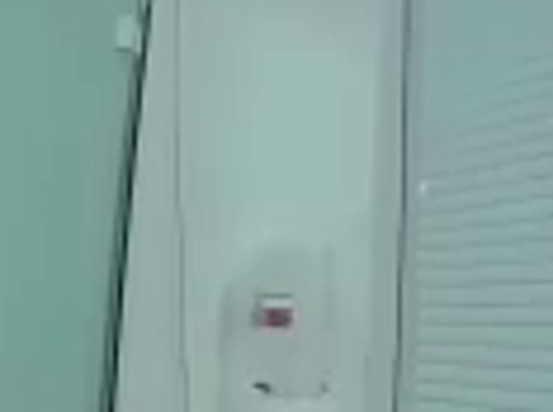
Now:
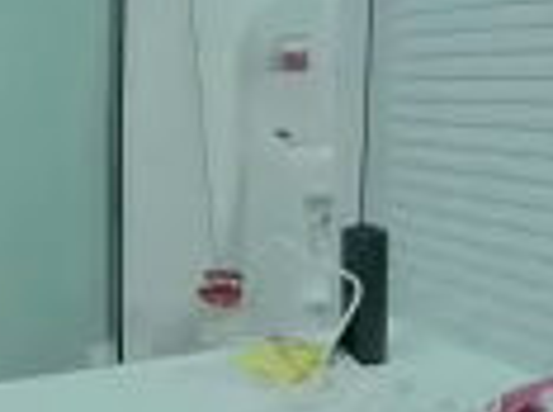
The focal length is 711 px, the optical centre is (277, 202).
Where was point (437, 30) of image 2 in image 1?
[465, 346]
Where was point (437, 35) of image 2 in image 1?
[465, 351]
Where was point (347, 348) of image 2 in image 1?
out of view
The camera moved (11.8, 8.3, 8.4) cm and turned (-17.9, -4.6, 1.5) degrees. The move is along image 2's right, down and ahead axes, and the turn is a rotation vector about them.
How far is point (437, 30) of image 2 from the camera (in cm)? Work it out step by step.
In image 1: (465, 346)
Lens distortion: small
With the camera's turn undone = (465, 346) rotated by (17.9, 4.6, -1.5) degrees = (526, 116)
Disparity in x = 526 − 437 = 89 px
Pixels from centre = 526 − 277 = 249 px
Depth = (focal length × move right − pixels from centre × move ahead) / disparity = (711 × 11.8 − 249 × 8.4) / 89 = (8389.8 − 2091.6) / 89 = 6298.2 / 89 = 70.8 cm
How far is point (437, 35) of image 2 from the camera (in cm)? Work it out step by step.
In image 1: (465, 351)
Lens distortion: small
With the camera's turn undone = (465, 351) rotated by (17.9, 4.6, -1.5) degrees = (526, 121)
Disparity in x = 526 − 437 = 89 px
Pixels from centre = 526 − 277 = 249 px
Depth = (focal length × move right − pixels from centre × move ahead) / disparity = (711 × 11.8 − 249 × 8.4) / 89 = (8389.8 − 2091.6) / 89 = 6298.2 / 89 = 70.8 cm
